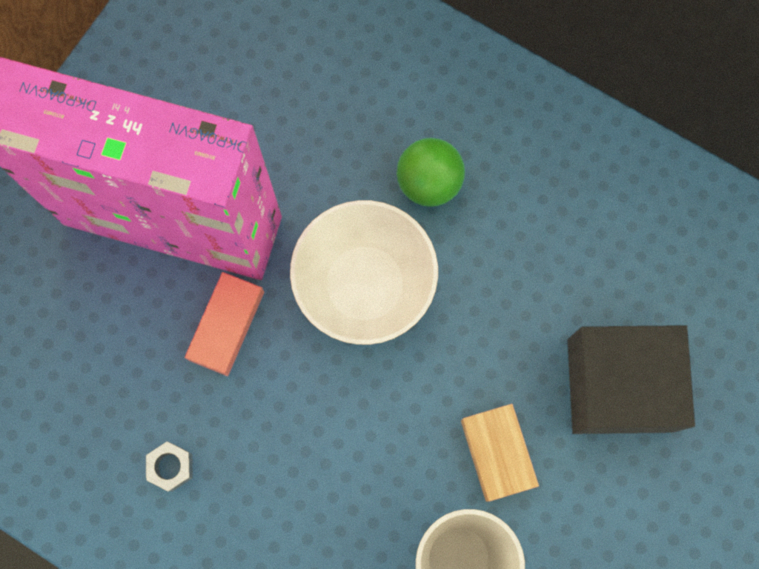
- Is it more than 110 centimeters from the camera to the nut at (155,462)? Yes or no?
- No.
- Is it more than 150 centimeters from the camera to the box at (138,168)? Yes or no?
- No.
- Is it more than 60 centimeters from the camera to the spot at pixel (262,252)? Yes or no?
- Yes.
- Is it more than 30 centimeters from the camera to the block at (224,324)? Yes or no?
- Yes.
